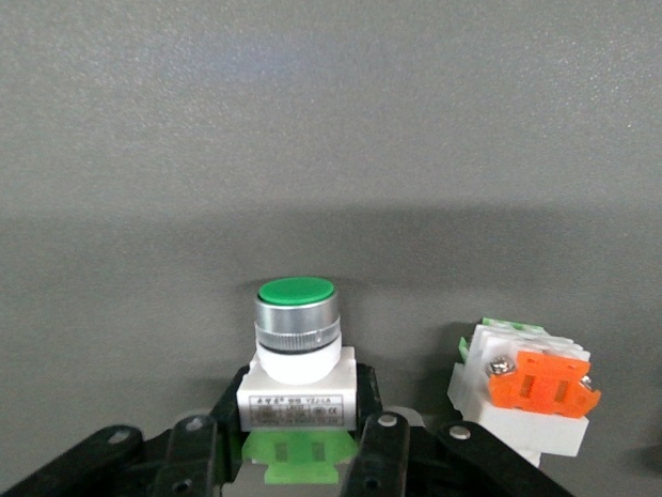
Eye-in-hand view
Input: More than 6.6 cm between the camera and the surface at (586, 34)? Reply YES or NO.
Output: YES.
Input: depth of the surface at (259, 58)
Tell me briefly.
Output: Estimated at 13.3 cm.
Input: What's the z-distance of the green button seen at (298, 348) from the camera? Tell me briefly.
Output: Its depth is about 12.9 cm.
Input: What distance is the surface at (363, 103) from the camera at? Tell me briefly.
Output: I'd say 13.7 cm.
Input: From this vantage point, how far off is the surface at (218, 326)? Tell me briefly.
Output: About 15.2 cm from the camera.
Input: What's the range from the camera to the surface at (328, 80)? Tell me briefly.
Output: Roughly 13.5 cm from the viewpoint.
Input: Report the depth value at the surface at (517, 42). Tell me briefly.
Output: Around 13.4 cm.
